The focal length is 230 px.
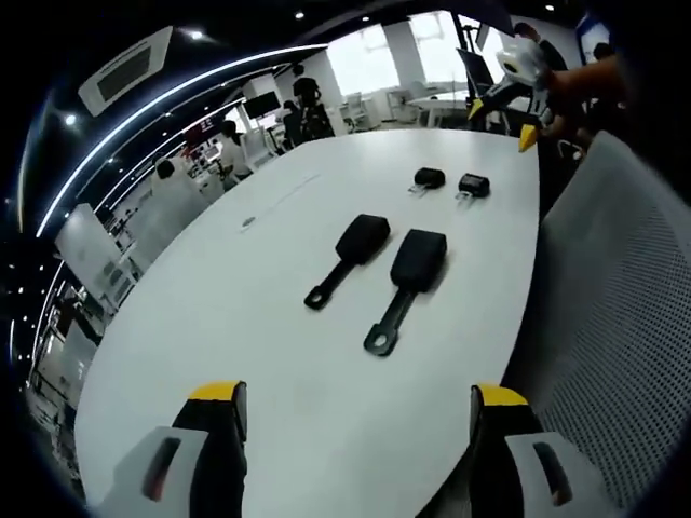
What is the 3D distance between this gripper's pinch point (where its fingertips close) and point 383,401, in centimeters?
8.9

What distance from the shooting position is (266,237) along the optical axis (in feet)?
1.445

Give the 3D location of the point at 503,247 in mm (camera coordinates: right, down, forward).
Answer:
(189, -37, 251)

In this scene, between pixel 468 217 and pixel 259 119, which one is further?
pixel 259 119

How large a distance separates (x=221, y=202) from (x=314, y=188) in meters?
0.540

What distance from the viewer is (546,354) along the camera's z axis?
159 millimetres

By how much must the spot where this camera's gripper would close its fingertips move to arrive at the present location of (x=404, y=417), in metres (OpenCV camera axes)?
(0.037, 0.063, 0.052)

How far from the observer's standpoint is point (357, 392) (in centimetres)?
19.5

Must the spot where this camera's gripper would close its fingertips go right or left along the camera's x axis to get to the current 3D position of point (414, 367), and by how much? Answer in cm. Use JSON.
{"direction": "right", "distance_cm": 4.9}

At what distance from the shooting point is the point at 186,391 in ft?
0.790

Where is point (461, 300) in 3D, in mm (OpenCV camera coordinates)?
(112, 26, 226)

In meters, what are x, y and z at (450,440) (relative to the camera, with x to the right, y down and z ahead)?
(0.077, 0.135, 0.141)

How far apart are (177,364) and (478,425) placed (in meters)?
0.424

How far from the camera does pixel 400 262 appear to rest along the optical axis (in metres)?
0.254

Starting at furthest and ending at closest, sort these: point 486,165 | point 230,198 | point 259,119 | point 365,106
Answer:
point 365,106 > point 259,119 > point 230,198 > point 486,165

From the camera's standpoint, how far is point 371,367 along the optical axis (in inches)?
8.20

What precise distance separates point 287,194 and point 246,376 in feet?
1.567

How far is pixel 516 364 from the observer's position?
17.2 cm

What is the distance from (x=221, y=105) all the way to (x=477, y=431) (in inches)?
251.98

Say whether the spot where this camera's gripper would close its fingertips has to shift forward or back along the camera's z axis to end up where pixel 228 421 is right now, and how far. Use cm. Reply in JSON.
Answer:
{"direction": "back", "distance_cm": 5.1}

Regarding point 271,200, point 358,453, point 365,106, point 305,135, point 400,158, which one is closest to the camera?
point 358,453

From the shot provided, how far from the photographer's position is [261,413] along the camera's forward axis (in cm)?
20.1

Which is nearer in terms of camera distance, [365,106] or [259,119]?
[259,119]

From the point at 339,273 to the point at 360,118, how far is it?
4.580 m

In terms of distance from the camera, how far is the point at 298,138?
248.3 centimetres

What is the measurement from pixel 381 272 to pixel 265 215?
1.252ft

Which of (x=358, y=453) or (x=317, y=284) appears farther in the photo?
(x=317, y=284)
